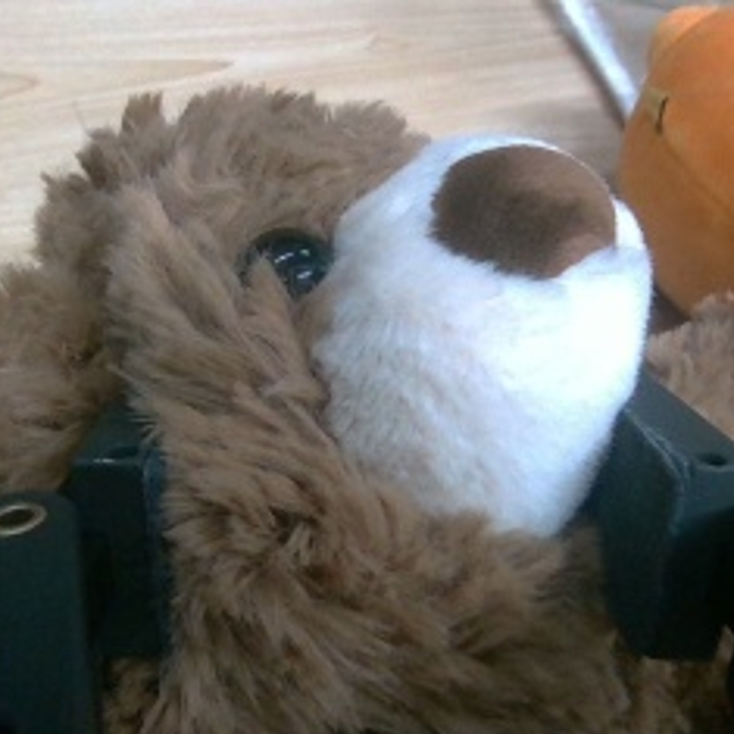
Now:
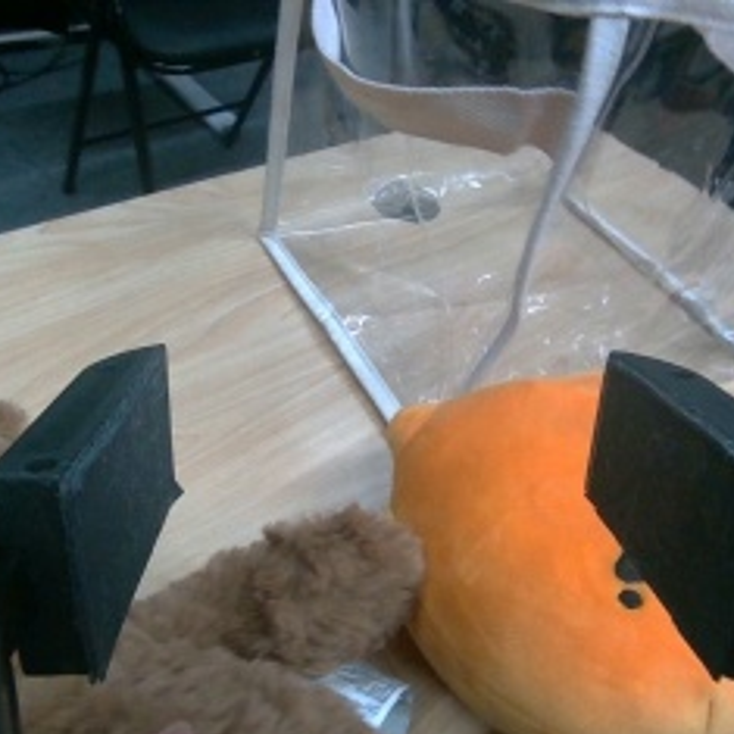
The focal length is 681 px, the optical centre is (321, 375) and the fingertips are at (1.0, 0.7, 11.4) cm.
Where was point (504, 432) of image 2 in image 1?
out of view
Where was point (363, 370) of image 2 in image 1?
[586, 33]
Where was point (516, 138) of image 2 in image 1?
out of view
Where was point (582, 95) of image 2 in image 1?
out of view
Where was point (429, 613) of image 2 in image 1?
[694, 173]
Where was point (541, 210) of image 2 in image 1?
out of view
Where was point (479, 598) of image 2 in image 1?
out of view
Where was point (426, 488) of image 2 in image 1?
[708, 62]
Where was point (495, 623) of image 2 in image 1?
out of view
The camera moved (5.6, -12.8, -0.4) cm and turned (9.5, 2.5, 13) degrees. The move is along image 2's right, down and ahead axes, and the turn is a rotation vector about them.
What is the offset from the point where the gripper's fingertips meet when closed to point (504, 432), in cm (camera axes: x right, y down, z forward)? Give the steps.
Same point in image 1: out of view, so can't triangulate
Depth by eye ~ 23.6 cm
Right of the camera = (x - centre x) * depth / focal length = (504 - 321) * 23.6 / 681 = 6.3 cm
Down from the camera = (y - centre y) * depth / focal length = (432 - 375) * 23.6 / 681 = 2.0 cm
From the fingertips = (right, down, depth) - fingertips = (6.3, 2.0, 23.6) - (1.0, 0.7, 11.4) = (5.3, 1.3, 12.2) cm
Is that point where the fingertips would close? no
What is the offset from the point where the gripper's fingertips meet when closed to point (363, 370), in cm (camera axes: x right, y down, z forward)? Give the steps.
Same point in image 1: (586, 33)
Lens distortion: small
With the camera's turn undone = (586, 33) rotated by (-9.5, -2.5, -13) degrees = (471, 125)
Shift in y = 125 - 370 = -245 px
Pixels from centre = 125 - 375 = -250 px
Depth = (focal length * move down - pixels from centre * move ahead) / shift = (681 * (-12.8) - (-250) * (-0.4)) / (-245) = (-8716.8 - 100) / (-245) = -8816.8 / (-245) = 36.0 cm
Right of the camera = (x - centre x) * depth / focal length = (363 - 321) * 36.0 / 681 = 2.2 cm
Down from the camera = (y - centre y) * depth / focal length = (370 - 375) * 36.0 / 681 = -0.3 cm
From the fingertips = (right, down, depth) - fingertips = (2.2, -0.3, 36.0) - (1.0, 0.7, 11.4) = (1.2, -1.0, 24.6) cm
Is that point where the fingertips would close? no
